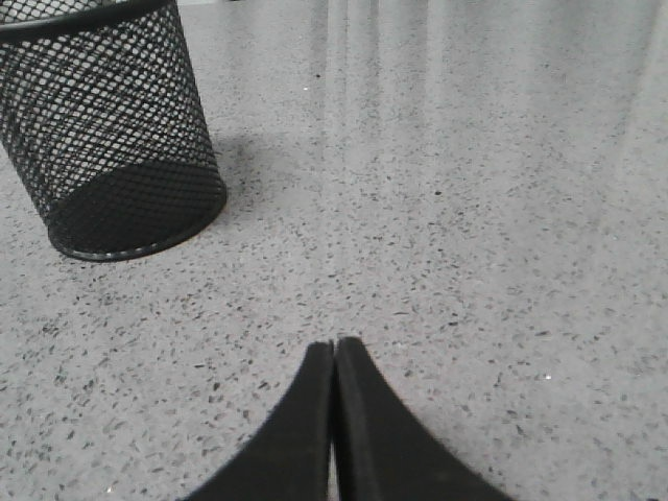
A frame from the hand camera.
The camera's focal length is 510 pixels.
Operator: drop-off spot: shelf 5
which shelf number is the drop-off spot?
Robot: the drop-off spot is shelf 5.
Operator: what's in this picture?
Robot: a black mesh container stands on a speckled grey surface, with dark gripper fingers at the bottom of the view.
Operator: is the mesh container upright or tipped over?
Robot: upright
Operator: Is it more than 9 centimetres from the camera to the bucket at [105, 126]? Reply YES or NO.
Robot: YES
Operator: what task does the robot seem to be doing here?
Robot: not clear, maybe approaching a mesh container
